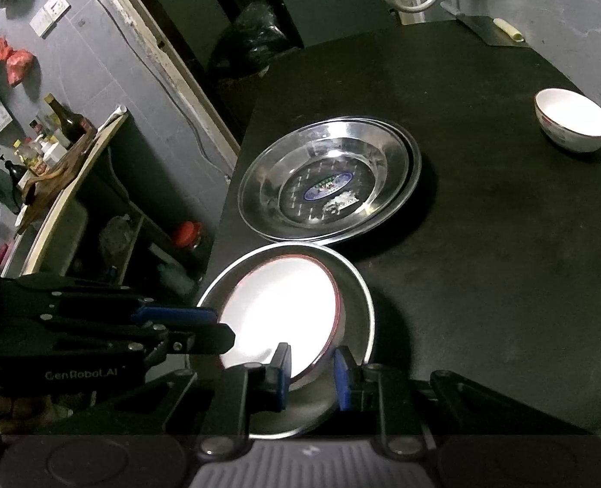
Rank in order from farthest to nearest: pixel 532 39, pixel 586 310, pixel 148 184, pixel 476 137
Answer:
pixel 148 184
pixel 532 39
pixel 476 137
pixel 586 310

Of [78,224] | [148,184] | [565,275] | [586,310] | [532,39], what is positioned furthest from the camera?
[148,184]

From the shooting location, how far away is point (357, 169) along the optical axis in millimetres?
303

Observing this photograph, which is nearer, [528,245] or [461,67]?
[528,245]

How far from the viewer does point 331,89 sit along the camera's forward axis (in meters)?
0.44

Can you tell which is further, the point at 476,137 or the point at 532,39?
the point at 532,39

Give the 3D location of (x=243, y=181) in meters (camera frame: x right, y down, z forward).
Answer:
(-0.058, -0.064, 0.320)

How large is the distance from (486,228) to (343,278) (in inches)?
5.52

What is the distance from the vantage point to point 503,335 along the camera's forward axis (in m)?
0.17

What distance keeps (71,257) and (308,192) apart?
0.94 meters

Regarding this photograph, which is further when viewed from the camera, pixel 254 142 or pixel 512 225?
pixel 254 142

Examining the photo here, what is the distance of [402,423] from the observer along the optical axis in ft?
0.19

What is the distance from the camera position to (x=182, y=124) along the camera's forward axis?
1.03 m

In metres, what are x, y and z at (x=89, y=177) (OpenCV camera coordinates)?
(-0.788, -0.268, 0.995)

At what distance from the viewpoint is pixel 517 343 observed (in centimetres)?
16.8

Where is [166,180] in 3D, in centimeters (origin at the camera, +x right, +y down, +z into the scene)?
(-54.7, -27.0, 122.6)

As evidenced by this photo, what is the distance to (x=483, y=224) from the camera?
0.23m

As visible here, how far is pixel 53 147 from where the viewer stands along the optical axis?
936 mm

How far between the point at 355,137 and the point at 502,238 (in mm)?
173

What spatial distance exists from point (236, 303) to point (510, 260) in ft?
0.64

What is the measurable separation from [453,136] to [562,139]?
11.8 cm

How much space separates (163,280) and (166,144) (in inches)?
22.44

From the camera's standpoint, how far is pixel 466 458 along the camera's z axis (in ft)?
0.14
